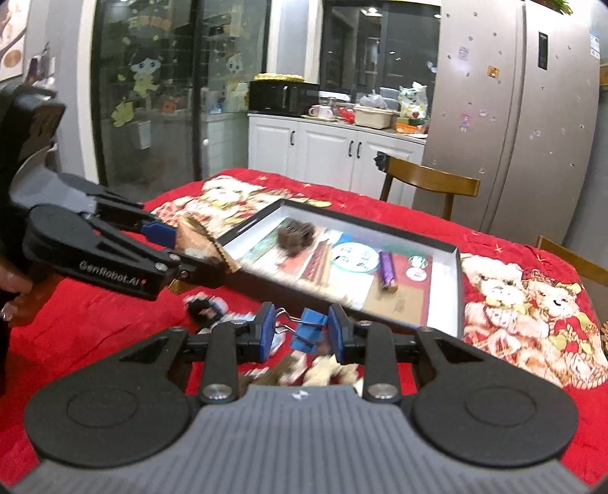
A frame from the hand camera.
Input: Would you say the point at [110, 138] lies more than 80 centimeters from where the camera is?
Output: Yes
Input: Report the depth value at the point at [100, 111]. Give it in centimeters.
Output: 112.7 centimeters
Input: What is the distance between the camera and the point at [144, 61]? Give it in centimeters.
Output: 123.2 centimeters
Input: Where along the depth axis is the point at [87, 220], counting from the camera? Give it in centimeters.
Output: 13.5 centimeters
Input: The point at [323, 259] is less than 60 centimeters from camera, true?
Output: Yes
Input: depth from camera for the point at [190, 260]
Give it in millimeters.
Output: 180 millimeters
